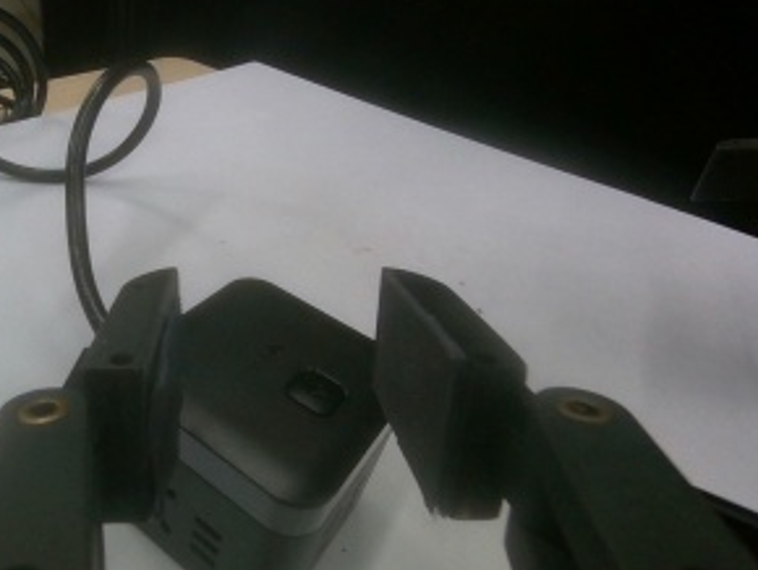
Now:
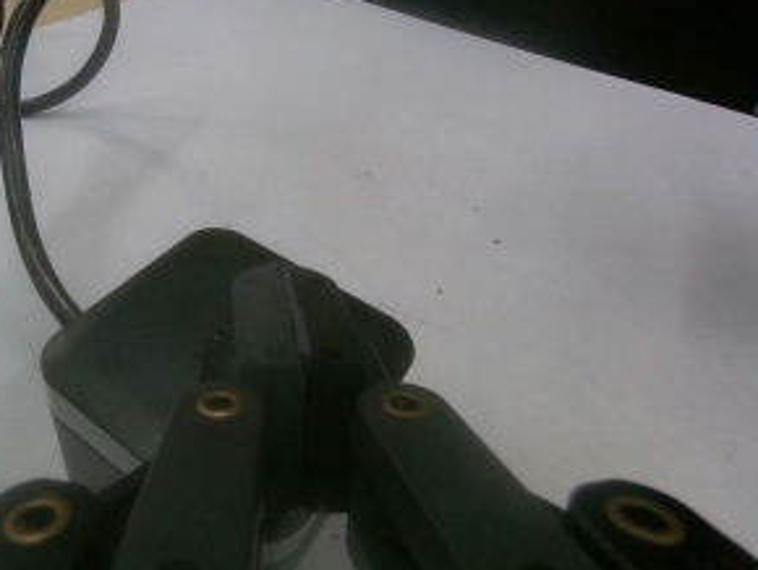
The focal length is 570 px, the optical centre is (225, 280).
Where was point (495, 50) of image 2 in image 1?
[476, 149]
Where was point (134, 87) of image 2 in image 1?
[161, 163]
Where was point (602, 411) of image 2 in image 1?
hidden
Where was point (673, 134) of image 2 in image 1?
[630, 228]
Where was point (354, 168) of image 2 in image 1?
[354, 242]
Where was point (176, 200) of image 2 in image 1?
[200, 261]
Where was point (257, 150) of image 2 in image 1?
[269, 222]
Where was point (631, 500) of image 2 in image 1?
on the gripper
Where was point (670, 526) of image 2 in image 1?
on the gripper
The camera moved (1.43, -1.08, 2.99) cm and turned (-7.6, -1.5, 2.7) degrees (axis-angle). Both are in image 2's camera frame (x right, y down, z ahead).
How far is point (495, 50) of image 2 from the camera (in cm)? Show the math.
In image 1: (476, 149)
Lens distortion: small
Corrected for the turn = (476, 149) rotated by (7.6, 1.5, -2.7) degrees = (497, 51)
Parallax in x = 497 − 495 = 2 px, too small to triangulate
Depth by eye ≈ 39.5 cm
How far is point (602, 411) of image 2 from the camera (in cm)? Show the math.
In image 1: hidden, so can't triangulate
Depth by eye ≈ 18.1 cm
